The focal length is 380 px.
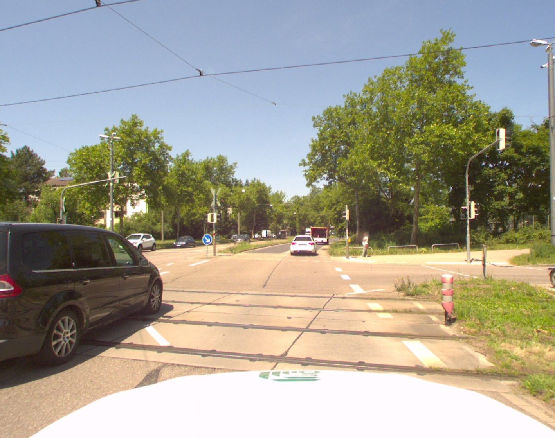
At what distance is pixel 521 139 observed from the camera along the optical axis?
92.7ft

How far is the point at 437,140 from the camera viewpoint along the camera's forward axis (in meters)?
22.5

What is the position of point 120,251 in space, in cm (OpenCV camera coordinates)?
(-258, 54, 632)

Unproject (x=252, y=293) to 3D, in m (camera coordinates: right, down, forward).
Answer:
(-0.64, 1.89, 9.74)

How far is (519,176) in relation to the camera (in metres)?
34.7

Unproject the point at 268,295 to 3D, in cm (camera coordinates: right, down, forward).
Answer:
(-21, 187, 930)

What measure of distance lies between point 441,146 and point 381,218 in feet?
53.4

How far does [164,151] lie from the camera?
148 feet

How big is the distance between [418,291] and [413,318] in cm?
266

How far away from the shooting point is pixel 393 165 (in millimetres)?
27194

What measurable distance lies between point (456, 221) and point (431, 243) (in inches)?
274

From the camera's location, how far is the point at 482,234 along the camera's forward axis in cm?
2929

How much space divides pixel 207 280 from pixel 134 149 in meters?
33.4

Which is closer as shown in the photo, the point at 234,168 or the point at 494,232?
the point at 494,232

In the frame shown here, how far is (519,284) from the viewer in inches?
388

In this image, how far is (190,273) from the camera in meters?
14.1

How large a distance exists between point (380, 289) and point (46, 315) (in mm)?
7921

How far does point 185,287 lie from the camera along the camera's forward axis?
10869mm

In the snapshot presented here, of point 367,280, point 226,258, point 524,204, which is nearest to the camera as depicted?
point 367,280

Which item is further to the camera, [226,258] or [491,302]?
[226,258]

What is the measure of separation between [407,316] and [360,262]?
13.5 meters

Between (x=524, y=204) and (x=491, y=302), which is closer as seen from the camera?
(x=491, y=302)

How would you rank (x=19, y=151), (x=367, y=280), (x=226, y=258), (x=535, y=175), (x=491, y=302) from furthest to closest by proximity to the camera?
(x=19, y=151) → (x=535, y=175) → (x=226, y=258) → (x=367, y=280) → (x=491, y=302)
